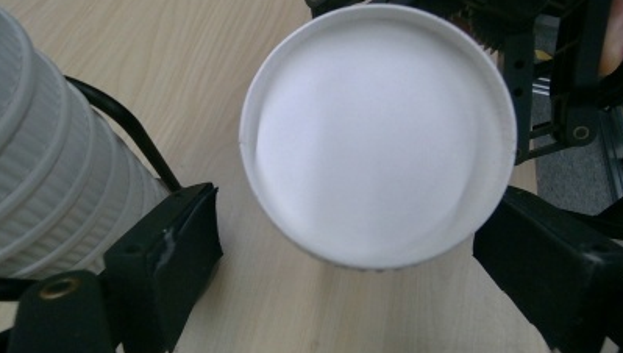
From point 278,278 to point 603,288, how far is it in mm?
192

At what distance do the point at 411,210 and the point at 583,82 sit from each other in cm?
8.8

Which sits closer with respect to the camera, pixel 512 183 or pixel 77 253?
pixel 77 253

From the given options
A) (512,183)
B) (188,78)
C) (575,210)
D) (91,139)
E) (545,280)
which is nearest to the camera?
(545,280)

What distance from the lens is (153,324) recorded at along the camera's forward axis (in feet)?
0.219

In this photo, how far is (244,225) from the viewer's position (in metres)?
0.245

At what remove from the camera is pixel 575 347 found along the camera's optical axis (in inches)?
2.54

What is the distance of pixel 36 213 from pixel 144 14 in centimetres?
31.4

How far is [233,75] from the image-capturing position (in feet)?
1.022

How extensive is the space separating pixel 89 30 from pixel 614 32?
1.297ft

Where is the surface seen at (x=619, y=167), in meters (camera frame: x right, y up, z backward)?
(0.945, 0.026, -1.026)

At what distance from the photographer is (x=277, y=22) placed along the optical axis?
1.143 feet

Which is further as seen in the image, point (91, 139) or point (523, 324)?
point (523, 324)

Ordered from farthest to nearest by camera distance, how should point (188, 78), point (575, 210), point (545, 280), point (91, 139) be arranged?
1. point (575, 210)
2. point (188, 78)
3. point (91, 139)
4. point (545, 280)

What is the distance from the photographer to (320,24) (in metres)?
0.076

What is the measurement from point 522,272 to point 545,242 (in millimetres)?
11

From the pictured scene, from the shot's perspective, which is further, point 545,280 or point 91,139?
point 91,139

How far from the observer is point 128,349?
6.8cm

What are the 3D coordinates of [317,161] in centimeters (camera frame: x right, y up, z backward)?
(0.1, 0.3, -8.0)

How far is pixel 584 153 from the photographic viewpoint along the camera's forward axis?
1.056 meters

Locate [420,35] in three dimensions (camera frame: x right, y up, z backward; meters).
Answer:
(0.024, 0.032, -0.075)

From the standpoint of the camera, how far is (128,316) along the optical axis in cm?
6.6

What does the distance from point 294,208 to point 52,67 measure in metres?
0.090
